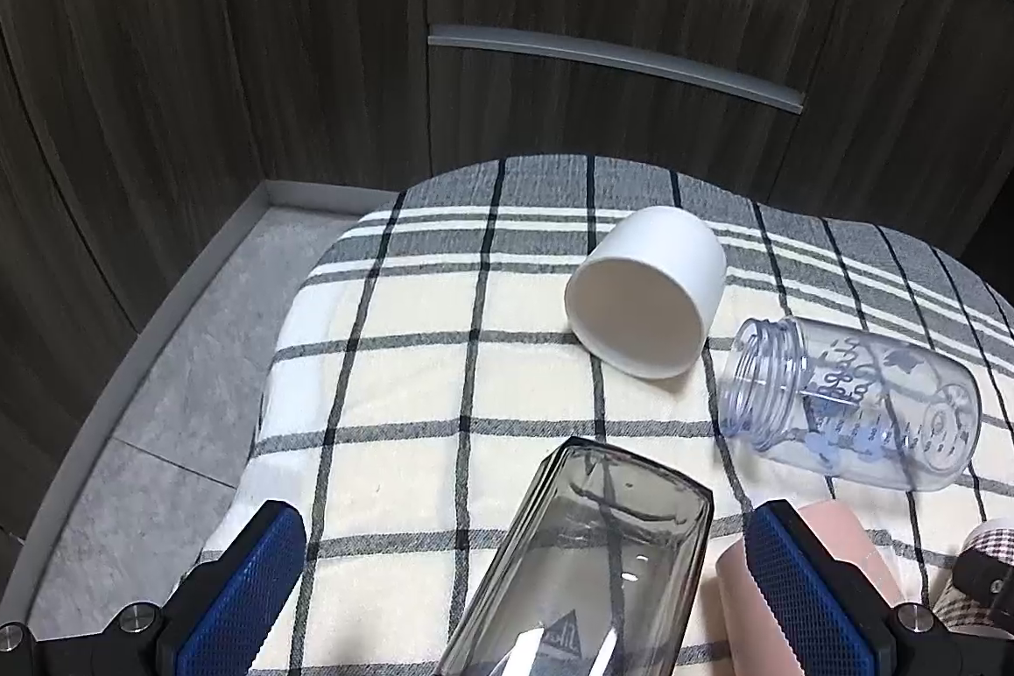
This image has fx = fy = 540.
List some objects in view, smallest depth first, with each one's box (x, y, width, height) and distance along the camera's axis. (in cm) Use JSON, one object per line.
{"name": "clear plastic jar", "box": [718, 317, 263, 174], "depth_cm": 19.4}
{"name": "white cup", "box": [564, 206, 162, 173], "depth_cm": 23.2}

